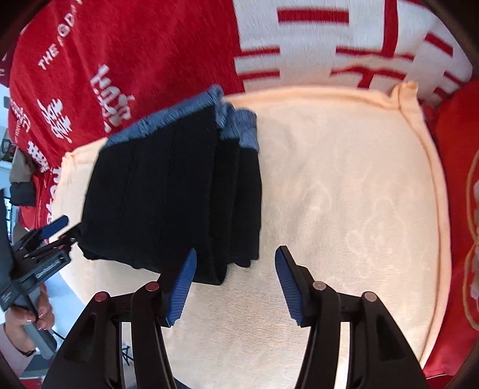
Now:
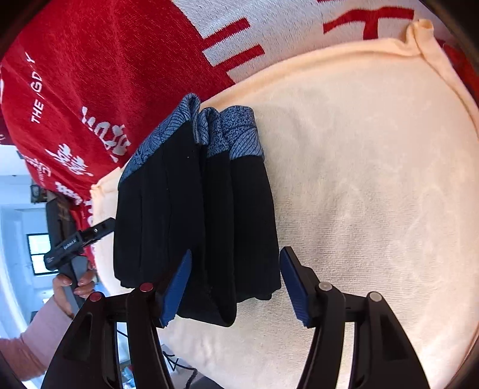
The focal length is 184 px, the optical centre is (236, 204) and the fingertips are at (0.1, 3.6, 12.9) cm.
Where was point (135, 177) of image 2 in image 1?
[130, 146]
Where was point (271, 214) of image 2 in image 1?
[259, 198]
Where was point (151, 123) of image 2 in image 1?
[162, 103]
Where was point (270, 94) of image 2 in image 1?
[272, 109]
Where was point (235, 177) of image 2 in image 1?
[241, 161]
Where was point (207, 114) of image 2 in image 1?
[228, 106]
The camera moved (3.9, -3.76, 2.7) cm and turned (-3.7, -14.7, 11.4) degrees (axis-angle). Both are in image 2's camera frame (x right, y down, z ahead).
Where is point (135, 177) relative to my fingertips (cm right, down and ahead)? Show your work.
Same point in image 1: (130, 146)
Lens distortion: too large to triangulate
Depth by eye ≈ 21.6 cm
Right of the camera ≈ -13.3 cm
Down from the camera ≈ -3.6 cm
From the fingertips = (right, down, depth) - fingertips = (-13.3, -3.6, 21.6) - (0.1, 3.6, 12.9) = (-13.4, -7.2, 8.7) cm
Between the fingers? no
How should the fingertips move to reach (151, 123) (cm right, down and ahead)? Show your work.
Same point in image 1: (162, 103)
Lens distortion: too large to triangulate
Depth by eye ≈ 23.9 cm
Right of the camera ≈ -12.9 cm
Down from the camera ≈ -12.3 cm
From the fingertips = (right, down, depth) - fingertips = (-12.9, -12.3, 23.9) - (0.1, 3.6, 12.9) = (-13.0, -15.9, 11.0) cm
Between the fingers? no
